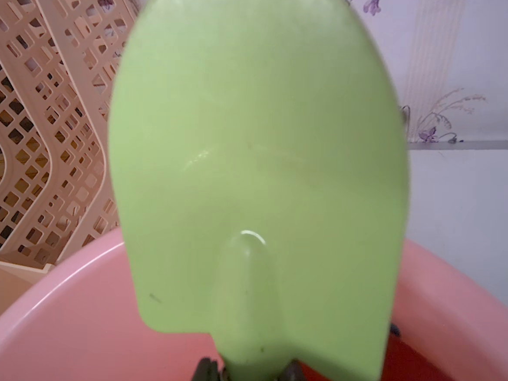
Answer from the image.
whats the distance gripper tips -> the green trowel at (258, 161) 2.7 inches
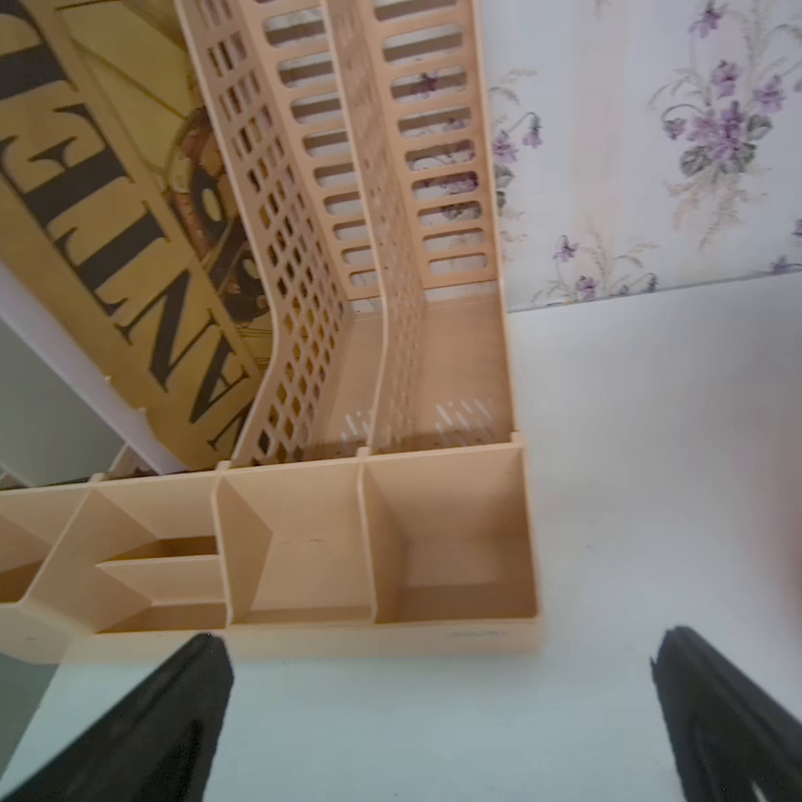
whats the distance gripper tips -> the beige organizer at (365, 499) 5.4 inches
